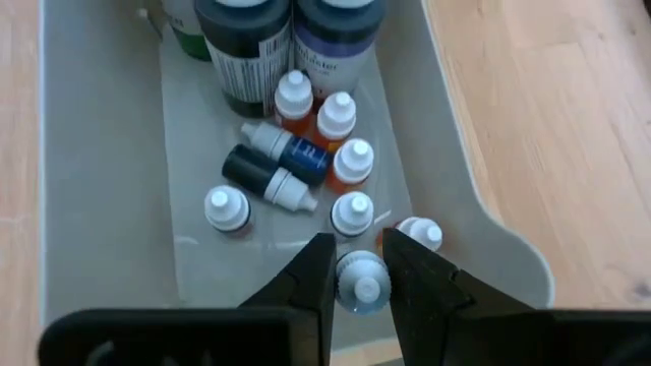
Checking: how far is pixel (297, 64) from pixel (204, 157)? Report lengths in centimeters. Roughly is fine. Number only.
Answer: 7
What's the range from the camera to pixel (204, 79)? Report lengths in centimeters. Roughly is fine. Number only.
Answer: 18
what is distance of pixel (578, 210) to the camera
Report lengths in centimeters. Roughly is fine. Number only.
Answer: 19
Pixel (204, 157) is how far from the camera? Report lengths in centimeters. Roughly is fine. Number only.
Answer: 17
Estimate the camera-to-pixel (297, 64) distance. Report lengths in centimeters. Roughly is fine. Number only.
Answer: 15
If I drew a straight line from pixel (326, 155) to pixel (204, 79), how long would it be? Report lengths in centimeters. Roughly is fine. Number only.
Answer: 8
